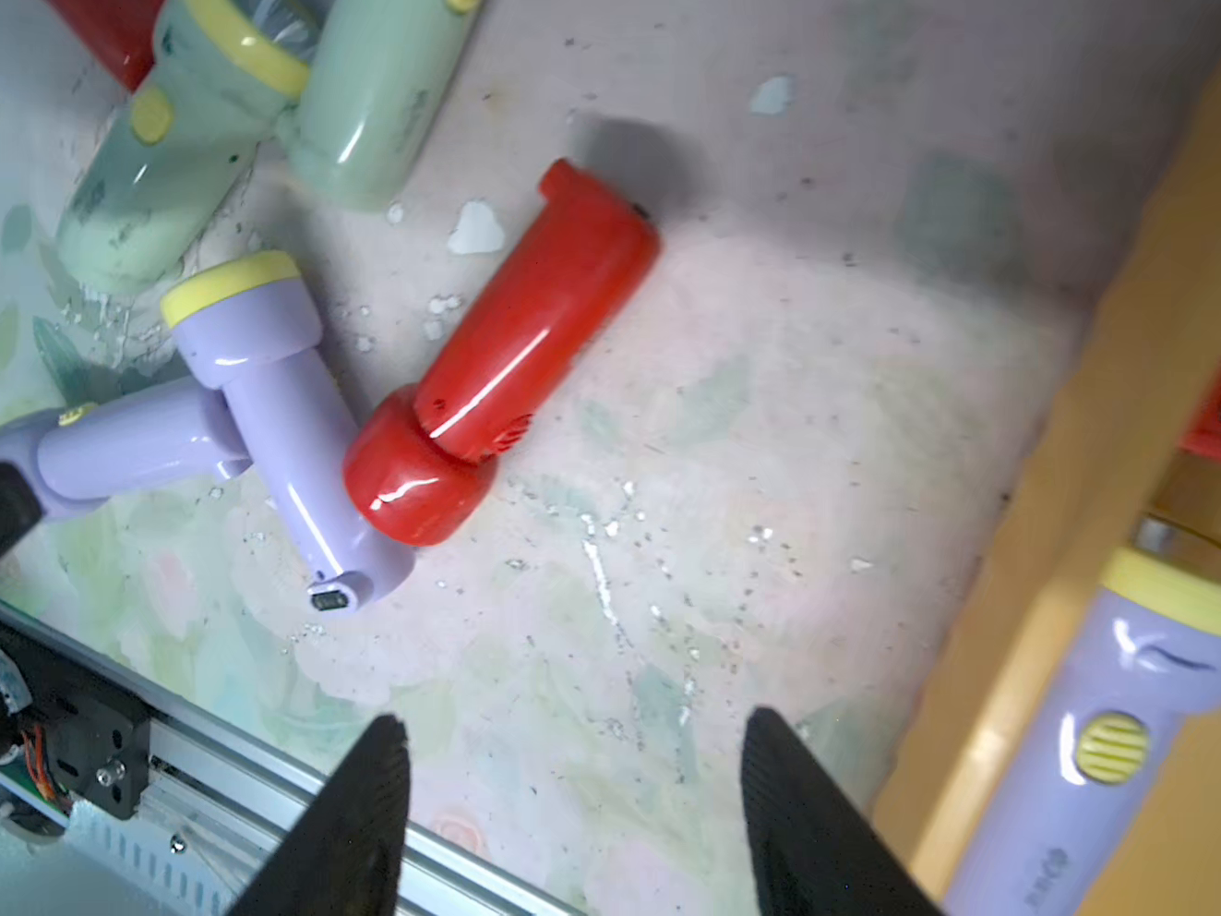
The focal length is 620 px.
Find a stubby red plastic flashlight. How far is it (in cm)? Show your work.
Pixel: (418, 471)
Edge pixels: (377, 528), (617, 194)
Size in pixels = √((617 − 377)² + (528 − 194)²) = 411 px
Real size ≈ 12.0 cm
Distance from the camera = focal length × real size ÷ size in pixels = 620 × 12.0 ÷ 411 = 18.1 cm
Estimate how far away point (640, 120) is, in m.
0.193
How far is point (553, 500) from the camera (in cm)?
22.8
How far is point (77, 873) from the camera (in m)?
0.371
